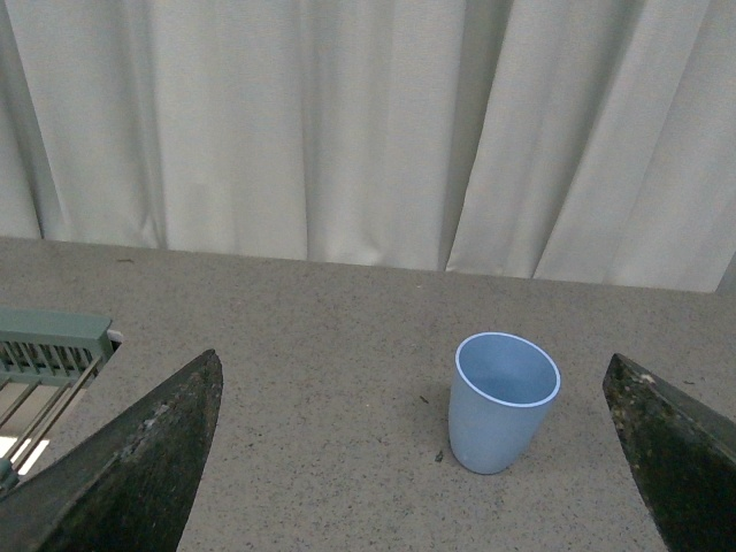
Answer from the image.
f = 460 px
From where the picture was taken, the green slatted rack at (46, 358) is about 49.5 centimetres away.
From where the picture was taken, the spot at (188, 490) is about 8.5 centimetres away.
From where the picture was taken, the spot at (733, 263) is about 63.6 centimetres away.
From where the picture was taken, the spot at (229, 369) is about 47.4 centimetres away.
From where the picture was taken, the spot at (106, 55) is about 53.1 centimetres away.
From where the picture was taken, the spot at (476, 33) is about 51.3 centimetres away.
